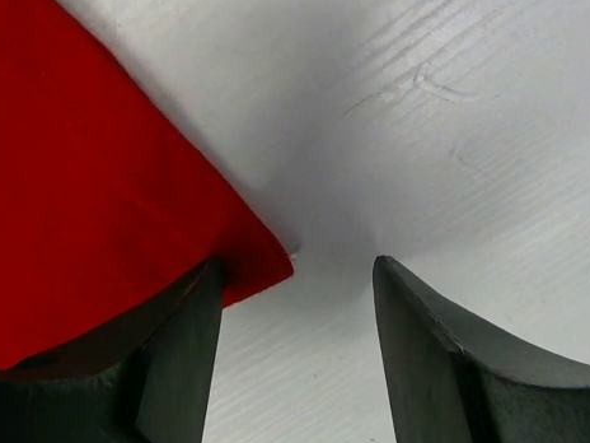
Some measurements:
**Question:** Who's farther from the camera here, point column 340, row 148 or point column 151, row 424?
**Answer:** Point column 340, row 148.

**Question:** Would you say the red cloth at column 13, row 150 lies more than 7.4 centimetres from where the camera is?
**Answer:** Yes.

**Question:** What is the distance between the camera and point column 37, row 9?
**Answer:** 11.5 centimetres.

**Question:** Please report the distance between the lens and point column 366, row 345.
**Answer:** 16.8 centimetres.

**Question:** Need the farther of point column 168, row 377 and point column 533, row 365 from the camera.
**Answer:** Point column 168, row 377.

